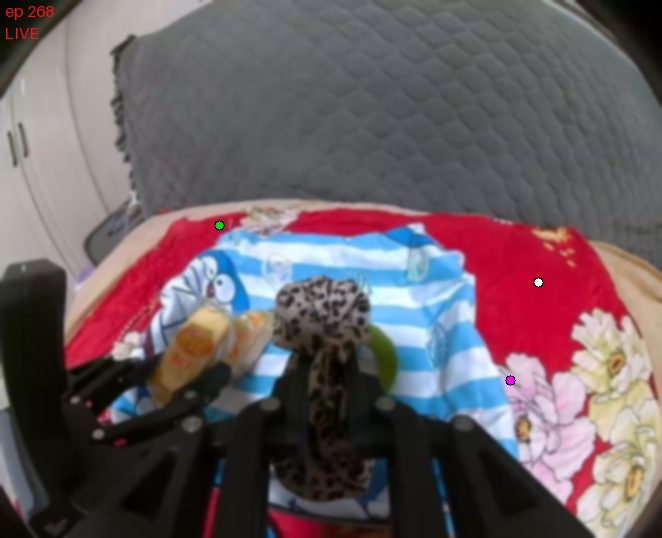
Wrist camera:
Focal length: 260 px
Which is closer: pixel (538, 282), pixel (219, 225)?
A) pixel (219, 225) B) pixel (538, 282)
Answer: B) pixel (538, 282)
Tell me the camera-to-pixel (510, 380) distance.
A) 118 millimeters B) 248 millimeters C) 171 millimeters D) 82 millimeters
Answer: C) 171 millimeters
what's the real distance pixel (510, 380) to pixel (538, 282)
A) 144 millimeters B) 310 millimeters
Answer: A) 144 millimeters
